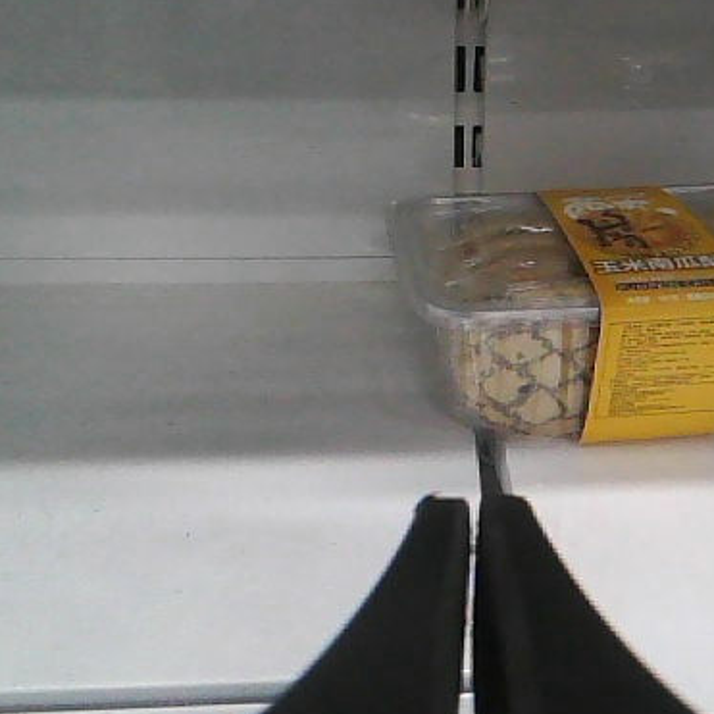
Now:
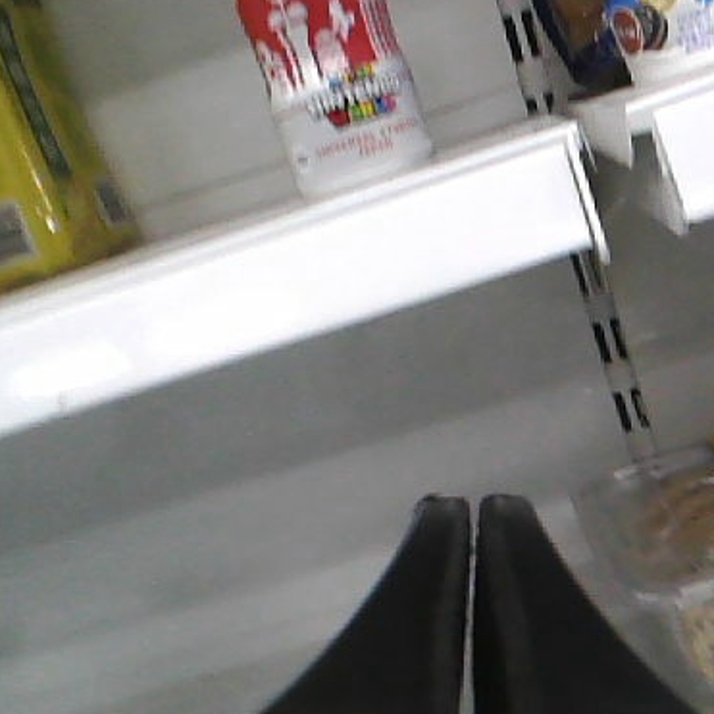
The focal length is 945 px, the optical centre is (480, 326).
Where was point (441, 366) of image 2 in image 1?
[287, 36]
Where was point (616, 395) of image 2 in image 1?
[458, 127]
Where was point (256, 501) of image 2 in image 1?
[42, 121]
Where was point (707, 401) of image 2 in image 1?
[545, 159]
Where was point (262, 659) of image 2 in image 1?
[15, 289]
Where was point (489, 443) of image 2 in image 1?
[316, 136]
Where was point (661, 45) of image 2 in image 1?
out of view
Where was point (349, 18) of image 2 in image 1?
out of view
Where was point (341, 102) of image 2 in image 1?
out of view
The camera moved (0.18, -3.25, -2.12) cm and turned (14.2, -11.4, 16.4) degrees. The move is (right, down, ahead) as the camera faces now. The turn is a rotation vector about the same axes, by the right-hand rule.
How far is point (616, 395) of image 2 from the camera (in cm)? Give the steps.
Match in image 1: (458, 127)
Lens distortion: small
Corrected for the turn = (458, 127) rotated by (-14.2, 11.4, -16.4) degrees = (623, 348)
Disparity in y = 348 - 395 = -47 px
Pixels from centre = 348 - 326 = 22 px
Depth = (focal length × move down - pixels from centre × move ahead) / disparity = (945 × (-3.25) - 22 × (-2.12)) / (-47) = (-3071.25 - (-46.64)) / (-47) = -3024.61 / (-47) = 64.4 cm
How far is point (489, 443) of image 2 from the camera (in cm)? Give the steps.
Match in image 1: (316, 136)
Lens distortion: small
Corrected for the turn = (316, 136) rotated by (-14.2, 11.4, -16.4) degrees = (493, 397)
Disparity in y = 397 - 443 = -46 px
Pixels from centre = 397 - 326 = 71 px
Depth = (focal length × move down - pixels from centre × move ahead) / disparity = (945 × (-3.25) - 71 × (-2.12)) / (-46) = (-3071.25 - (-150.52)) / (-46) = -2920.73 / (-46) = 63.5 cm
